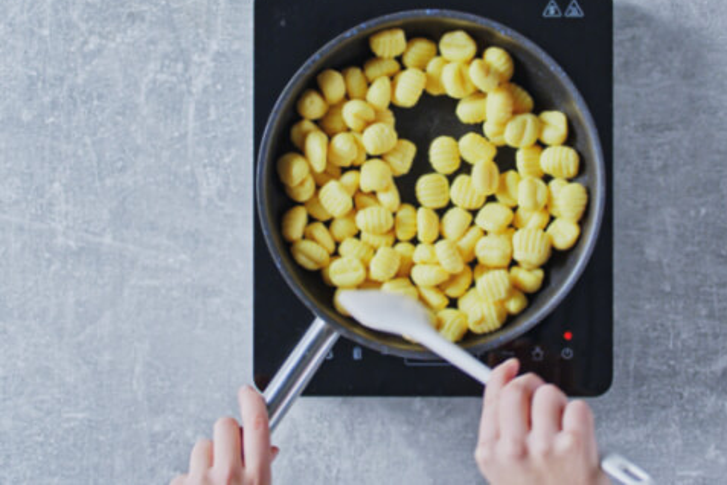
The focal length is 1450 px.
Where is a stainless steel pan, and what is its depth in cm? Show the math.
Position in the image: (421, 134)
Endpoints: (265, 397), (540, 49)
Span in the image = √((540 - 265)² + (397 - 49)²) = 444 px
Physical span ≈ 36.3 cm
Distance = focal length × physical span / span in the image = 1450 × 36.3 / 444 = 118.5 cm
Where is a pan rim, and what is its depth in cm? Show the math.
Position in the image: (590, 154)
Endpoints: (267, 124), (596, 234)
Span in the image = √((596 - 267)² + (234 - 124)²) = 347 px
Physical span ≈ 27.9 cm
Distance = focal length × physical span / span in the image = 1450 × 27.9 / 347 = 116.6 cm
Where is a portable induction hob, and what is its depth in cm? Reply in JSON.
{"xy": [589, 69], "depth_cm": 122.7}
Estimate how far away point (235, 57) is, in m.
1.31
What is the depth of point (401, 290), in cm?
120.8
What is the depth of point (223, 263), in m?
1.30
